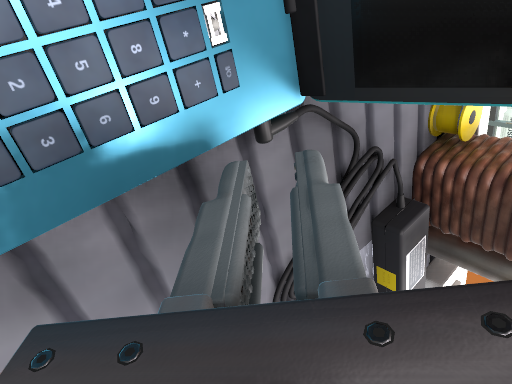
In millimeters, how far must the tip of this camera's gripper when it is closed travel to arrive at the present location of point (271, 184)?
57

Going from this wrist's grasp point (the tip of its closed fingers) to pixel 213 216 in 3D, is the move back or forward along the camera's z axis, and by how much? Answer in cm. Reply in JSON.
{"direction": "back", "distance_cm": 3.9}

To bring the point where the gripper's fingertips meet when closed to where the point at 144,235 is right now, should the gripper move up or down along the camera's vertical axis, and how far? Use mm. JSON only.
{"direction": "down", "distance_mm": 23}

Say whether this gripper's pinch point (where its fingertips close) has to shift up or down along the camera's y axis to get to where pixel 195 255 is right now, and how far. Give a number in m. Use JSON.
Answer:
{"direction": "down", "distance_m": 0.021}

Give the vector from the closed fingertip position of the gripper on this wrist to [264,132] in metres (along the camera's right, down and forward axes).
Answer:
(-0.005, -0.025, 0.016)

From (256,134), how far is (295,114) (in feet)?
0.08

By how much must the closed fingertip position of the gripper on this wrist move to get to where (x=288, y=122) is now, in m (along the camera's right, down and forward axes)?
(0.007, -0.031, 0.024)

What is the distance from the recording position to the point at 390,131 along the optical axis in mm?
280

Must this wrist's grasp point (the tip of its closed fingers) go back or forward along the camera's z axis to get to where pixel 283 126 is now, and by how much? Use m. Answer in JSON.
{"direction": "forward", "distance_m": 0.023}

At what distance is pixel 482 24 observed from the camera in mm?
116

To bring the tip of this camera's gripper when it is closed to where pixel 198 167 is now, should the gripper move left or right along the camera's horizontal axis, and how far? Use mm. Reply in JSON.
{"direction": "left", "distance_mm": 37}

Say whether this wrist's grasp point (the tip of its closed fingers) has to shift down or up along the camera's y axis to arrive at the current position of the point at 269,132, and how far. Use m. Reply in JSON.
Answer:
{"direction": "up", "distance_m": 0.025}

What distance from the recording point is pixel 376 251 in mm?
312

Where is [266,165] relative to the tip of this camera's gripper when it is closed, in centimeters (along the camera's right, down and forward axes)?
(-0.3, -1.2, 4.9)

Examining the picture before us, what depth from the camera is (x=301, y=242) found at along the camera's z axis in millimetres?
96

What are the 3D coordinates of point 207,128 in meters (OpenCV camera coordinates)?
(-0.019, -0.025, 0.142)

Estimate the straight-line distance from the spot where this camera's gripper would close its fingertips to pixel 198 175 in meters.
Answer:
0.04

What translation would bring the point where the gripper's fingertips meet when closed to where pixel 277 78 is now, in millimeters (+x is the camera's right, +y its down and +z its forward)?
(1, -47, 4)
